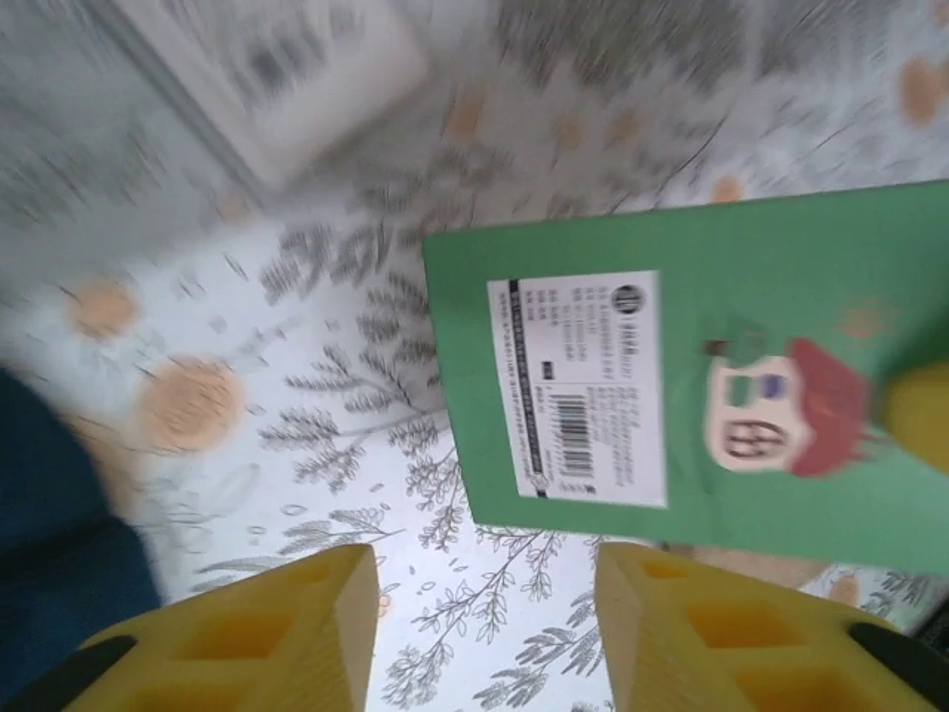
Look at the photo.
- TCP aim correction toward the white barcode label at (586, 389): Right 1 inch; up 0 inches
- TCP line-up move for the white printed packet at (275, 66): Left 3 inches; up 3 inches
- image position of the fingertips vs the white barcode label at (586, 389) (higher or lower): Lower
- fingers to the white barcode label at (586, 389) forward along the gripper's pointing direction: 2 inches
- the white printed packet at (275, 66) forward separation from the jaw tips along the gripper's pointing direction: 5 inches
